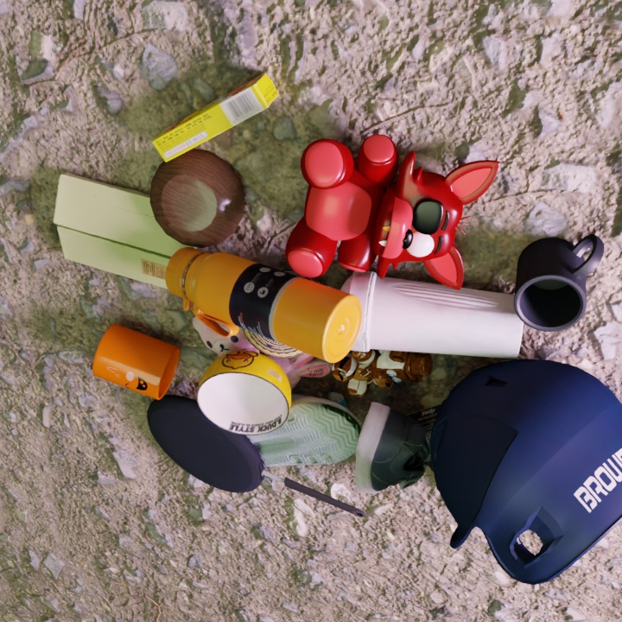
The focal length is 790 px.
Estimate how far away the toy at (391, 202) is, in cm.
83.5
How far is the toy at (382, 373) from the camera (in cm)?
98.3
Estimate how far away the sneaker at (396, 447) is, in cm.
100.4
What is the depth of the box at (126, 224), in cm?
99.5
